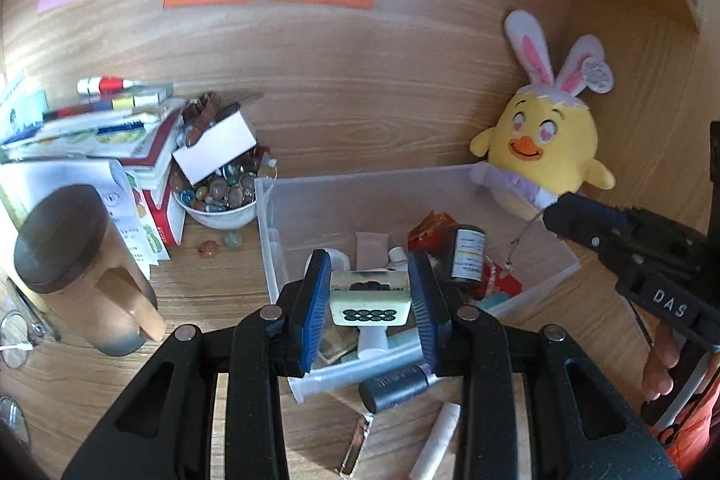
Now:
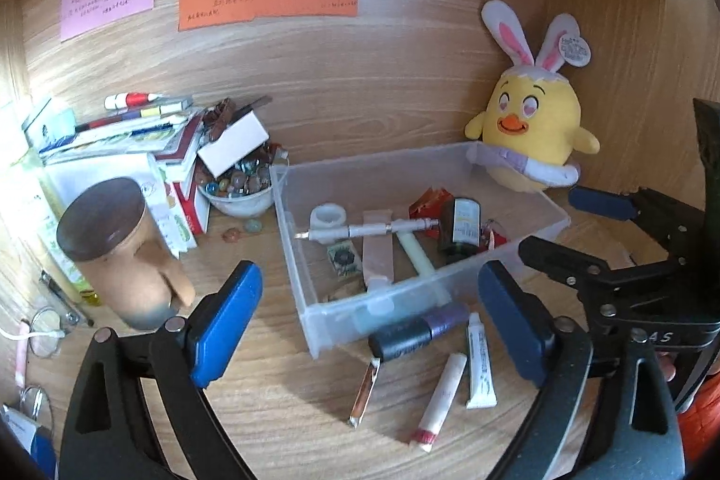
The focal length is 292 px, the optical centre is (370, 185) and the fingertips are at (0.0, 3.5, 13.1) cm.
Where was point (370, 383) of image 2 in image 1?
[362, 438]
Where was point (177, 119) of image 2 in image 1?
[149, 118]
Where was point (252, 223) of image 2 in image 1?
[232, 238]
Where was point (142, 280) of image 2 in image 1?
[106, 313]
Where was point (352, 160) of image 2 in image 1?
[347, 177]
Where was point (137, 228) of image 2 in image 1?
[98, 254]
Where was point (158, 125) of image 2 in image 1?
[127, 123]
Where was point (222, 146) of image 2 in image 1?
[200, 153]
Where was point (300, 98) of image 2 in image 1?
[296, 96]
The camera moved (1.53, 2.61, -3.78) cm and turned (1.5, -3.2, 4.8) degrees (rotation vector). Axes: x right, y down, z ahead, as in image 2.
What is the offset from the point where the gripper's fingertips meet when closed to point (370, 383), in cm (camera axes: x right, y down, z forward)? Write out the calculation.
Same point in image 1: (362, 438)
Lens distortion: too large to triangulate
Depth by eye ≈ 16.1 cm
Right of the camera ≈ 0.0 cm
Down from the camera ≈ 13.1 cm
From the fingertips = (right, down, depth) - fingertips = (0.0, 13.1, 16.1) - (0.0, 3.5, 13.1) = (0.0, 9.6, 3.0) cm
Between the fingers? no
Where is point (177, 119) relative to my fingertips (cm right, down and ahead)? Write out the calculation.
Same point in image 1: (149, 118)
Lens distortion: too large to triangulate
Depth by eye ≈ 21.1 cm
Right of the camera ≈ -16.9 cm
Down from the camera ≈ -5.8 cm
From the fingertips = (right, down, depth) - fingertips = (-16.9, -5.8, 21.1) - (0.0, 3.5, 13.1) = (-16.9, -9.3, 8.0) cm
Between the fingers? no
